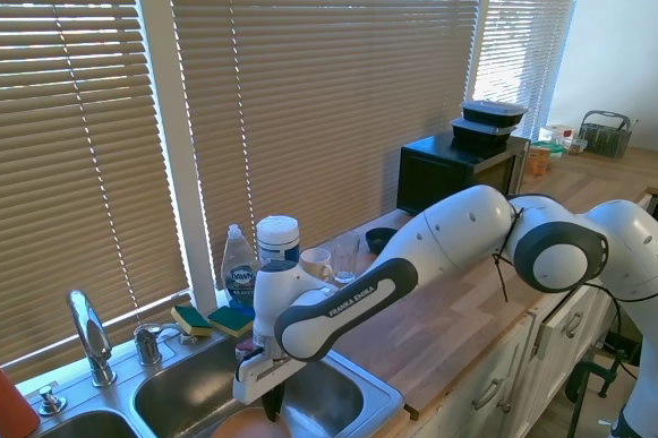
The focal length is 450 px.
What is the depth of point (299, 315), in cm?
74.1
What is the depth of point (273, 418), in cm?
95.2
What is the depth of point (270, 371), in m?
0.889
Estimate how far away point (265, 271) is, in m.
0.833
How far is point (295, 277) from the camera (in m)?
0.827
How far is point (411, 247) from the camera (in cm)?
71.5
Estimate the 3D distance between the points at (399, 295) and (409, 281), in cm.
2.8
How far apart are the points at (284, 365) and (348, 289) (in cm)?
28.0
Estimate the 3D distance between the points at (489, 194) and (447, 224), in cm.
7.7
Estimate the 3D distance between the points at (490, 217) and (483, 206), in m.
0.021
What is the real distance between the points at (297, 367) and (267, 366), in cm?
10.5
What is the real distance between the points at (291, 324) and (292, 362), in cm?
22.7
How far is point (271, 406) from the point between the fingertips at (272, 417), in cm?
4.4
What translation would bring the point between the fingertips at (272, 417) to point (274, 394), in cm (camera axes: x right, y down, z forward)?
0.8, -5.8, -3.7
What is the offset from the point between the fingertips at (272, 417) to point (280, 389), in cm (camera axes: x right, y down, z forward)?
1.9, -6.4, -2.4
